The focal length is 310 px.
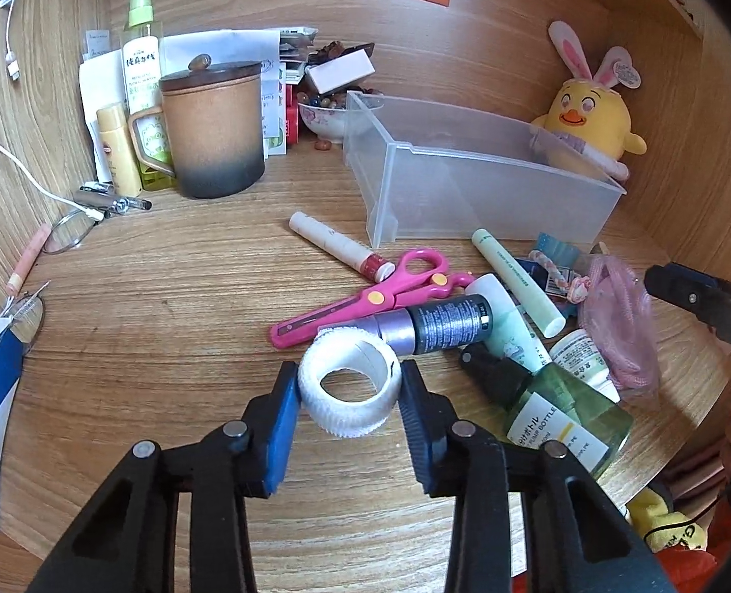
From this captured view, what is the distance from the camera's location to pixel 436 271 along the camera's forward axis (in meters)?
0.20

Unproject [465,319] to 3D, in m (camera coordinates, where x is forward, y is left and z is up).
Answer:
(0.148, -0.049, -0.011)

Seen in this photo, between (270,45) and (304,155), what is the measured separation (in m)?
0.14

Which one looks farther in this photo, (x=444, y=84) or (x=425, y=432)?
(x=444, y=84)

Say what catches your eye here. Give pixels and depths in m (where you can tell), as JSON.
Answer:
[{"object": "white tube", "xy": [338, 247], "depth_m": 0.197}, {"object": "lilac cap", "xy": [394, 331], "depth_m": 0.144}, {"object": "brown lidded mug", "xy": [213, 130], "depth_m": 0.197}, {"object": "yellow chick plush", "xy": [587, 115], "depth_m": 0.306}, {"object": "clear plastic bin", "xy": [478, 176]}, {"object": "pale green tube", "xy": [518, 280], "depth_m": 0.178}]

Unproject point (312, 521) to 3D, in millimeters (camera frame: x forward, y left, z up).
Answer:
(100, 20, -90)

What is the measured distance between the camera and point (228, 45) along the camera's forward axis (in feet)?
0.63

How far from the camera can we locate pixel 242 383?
0.14 meters

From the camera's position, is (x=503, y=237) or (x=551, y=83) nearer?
(x=503, y=237)

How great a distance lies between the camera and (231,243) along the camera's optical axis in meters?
0.21

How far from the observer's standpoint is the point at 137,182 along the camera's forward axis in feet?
0.77

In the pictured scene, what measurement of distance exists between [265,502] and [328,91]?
0.37 meters

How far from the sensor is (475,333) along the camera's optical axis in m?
0.15

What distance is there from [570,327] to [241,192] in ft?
0.95

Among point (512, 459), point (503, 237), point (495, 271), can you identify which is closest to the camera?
point (512, 459)

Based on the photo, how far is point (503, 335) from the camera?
6.08 inches

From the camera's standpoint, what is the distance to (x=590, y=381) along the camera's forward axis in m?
0.13

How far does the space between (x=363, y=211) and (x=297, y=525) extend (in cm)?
22.3
